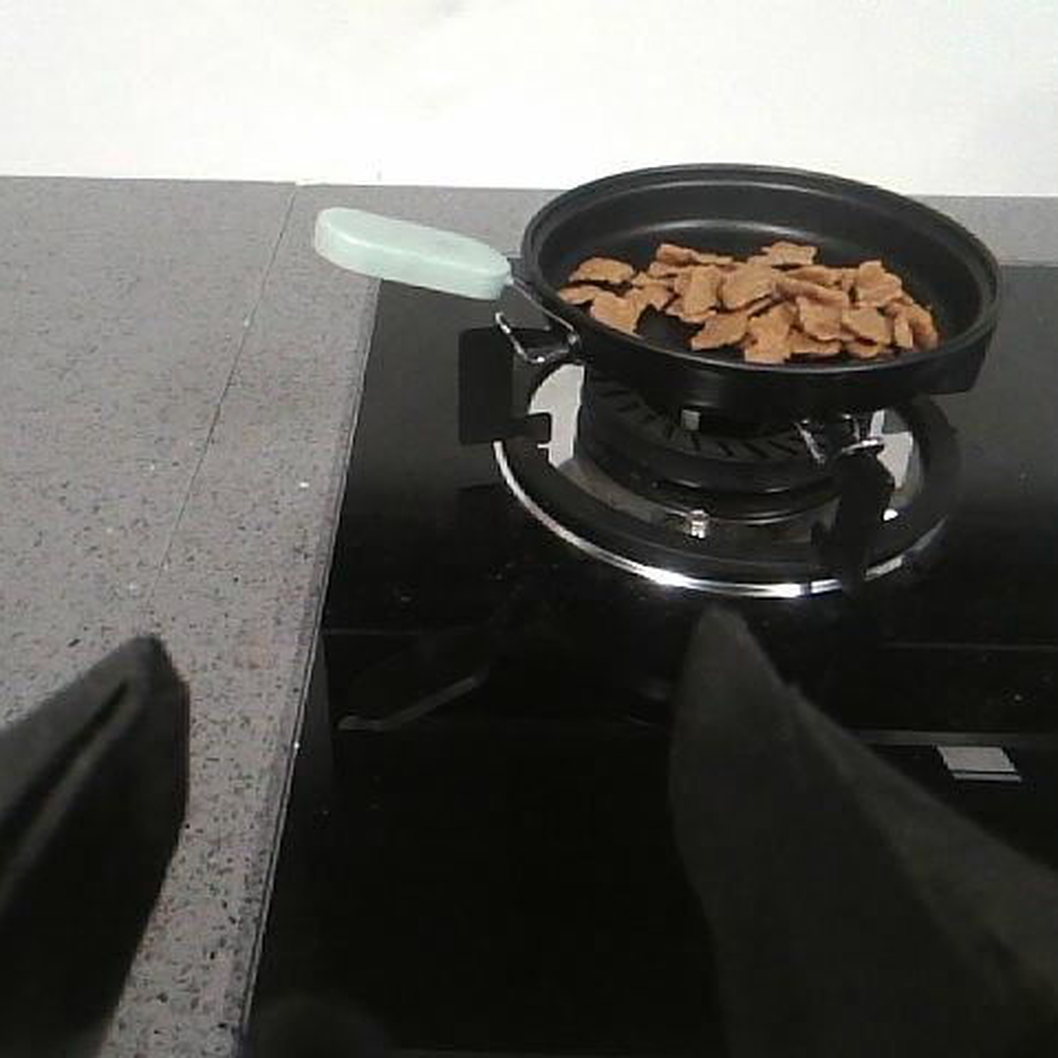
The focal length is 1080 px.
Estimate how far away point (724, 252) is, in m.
0.447
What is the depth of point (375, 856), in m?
0.294
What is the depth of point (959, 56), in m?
0.610
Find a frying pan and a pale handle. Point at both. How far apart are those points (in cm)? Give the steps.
Frying pan: at (735, 210), depth: about 45.5 cm
Pale handle: at (373, 243), depth: about 32.7 cm
Offset across the image: about 14.8 cm
Depth offset = 45.5 - 32.7 = 12.8 cm
Total distance = sqrt(offset across the image^2 + depth offset^2) = sqrt(14.8^2 + 12.8^2) = 19.6 cm
